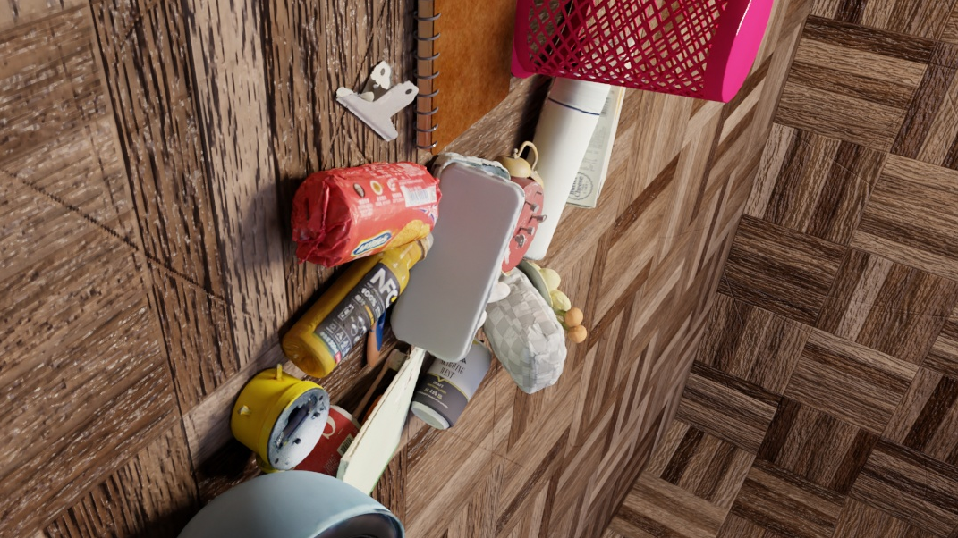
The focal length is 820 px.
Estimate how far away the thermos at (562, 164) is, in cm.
101.7
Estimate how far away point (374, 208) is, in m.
0.664
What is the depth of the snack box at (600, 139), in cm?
108.3
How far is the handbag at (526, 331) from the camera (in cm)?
103.7
